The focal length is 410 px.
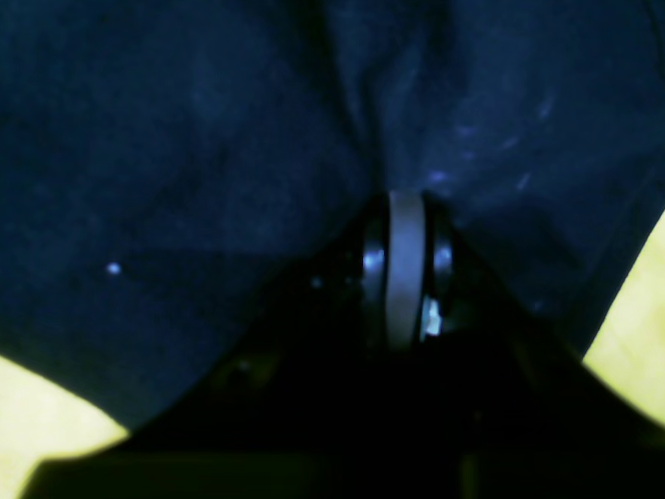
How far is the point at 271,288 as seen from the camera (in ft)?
0.362

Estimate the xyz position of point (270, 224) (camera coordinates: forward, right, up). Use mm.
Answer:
(111, -15, 7)

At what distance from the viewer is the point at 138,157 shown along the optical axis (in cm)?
10.2

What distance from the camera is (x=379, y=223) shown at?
99 millimetres

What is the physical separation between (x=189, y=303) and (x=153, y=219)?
0.071 ft

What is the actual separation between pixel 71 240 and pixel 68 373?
0.096 ft

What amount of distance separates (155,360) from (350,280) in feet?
0.164

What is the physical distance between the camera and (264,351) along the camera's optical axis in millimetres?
71

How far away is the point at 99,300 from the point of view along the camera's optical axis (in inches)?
3.99

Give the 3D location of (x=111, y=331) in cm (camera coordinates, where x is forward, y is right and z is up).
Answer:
(10.2, -4.9, -1.9)

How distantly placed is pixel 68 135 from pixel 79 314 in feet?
0.130

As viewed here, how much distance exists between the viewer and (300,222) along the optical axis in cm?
11.2

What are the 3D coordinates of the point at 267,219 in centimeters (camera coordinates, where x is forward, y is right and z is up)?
(11.1, -1.6, 0.8)

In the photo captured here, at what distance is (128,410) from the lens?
0.101 m

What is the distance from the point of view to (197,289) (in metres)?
0.107

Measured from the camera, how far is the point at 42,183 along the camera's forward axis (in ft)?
0.324

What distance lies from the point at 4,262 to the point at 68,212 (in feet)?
0.051

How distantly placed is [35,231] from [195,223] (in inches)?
1.23
